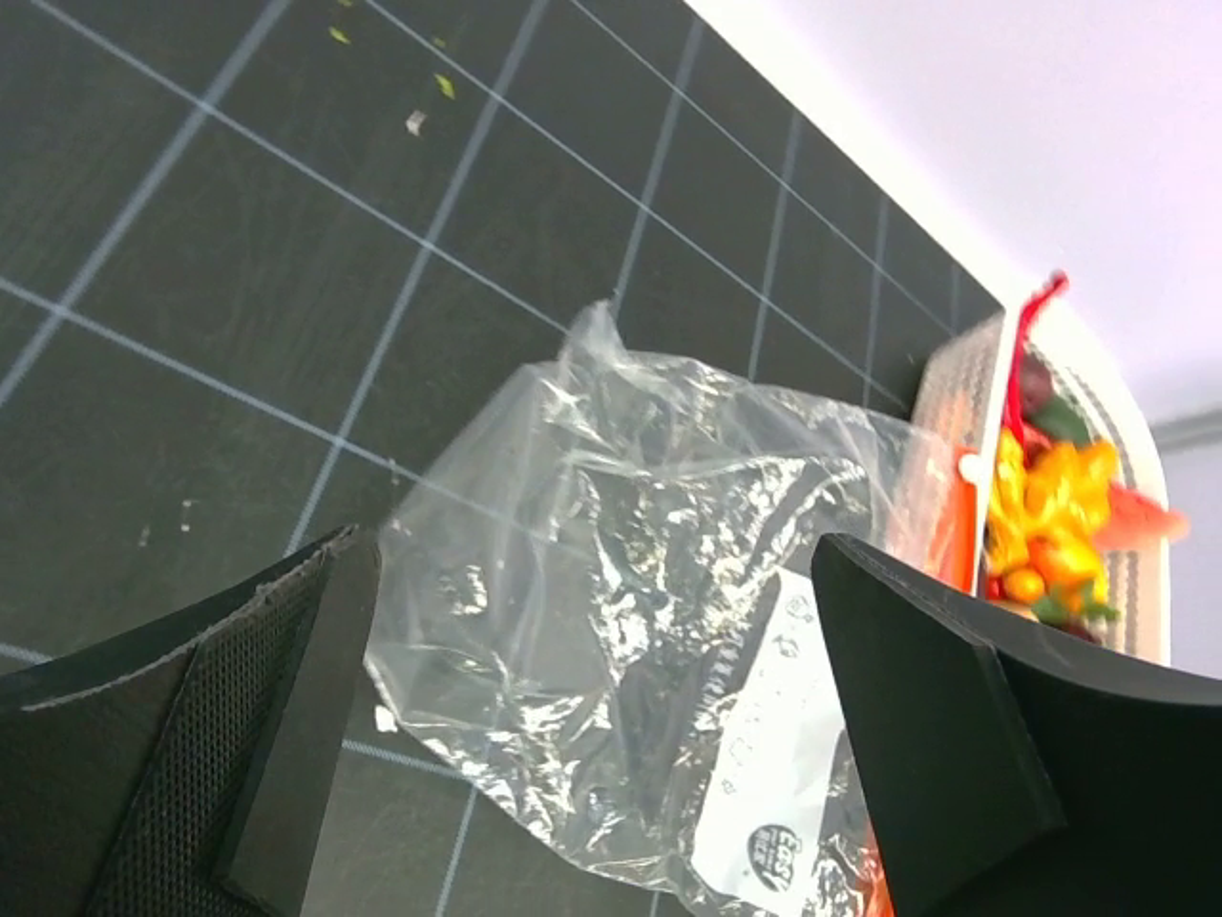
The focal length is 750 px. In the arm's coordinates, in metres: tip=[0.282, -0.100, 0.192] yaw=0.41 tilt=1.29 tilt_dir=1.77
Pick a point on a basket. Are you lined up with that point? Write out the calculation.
Basket: at (961, 400)
Spot straight below the gripper: (329, 638)
Offset right in the picture ≈ 0.374 m
Offset up in the picture ≈ 0.175 m
Picture right, in the arm's axes = (cos(yaw), sin(yaw)) = (cos(0.41), sin(0.41)) = (0.917, 0.399)
Picture up, in the arm's axes = (-sin(yaw), cos(yaw)) = (-0.399, 0.917)
Move = offset right × picture right + offset up × picture up = 0.374 × (0.917, 0.399) + 0.175 × (-0.399, 0.917) = (0.273, 0.310) m
New position = tip + move = (0.282, -0.100) + (0.273, 0.310) = (0.555, 0.210) m
Distance to move = √(0.273² + 0.310²) = 0.413 m
Lined up (within 0.02 m)? 0.413 ≥ 0.02, so no
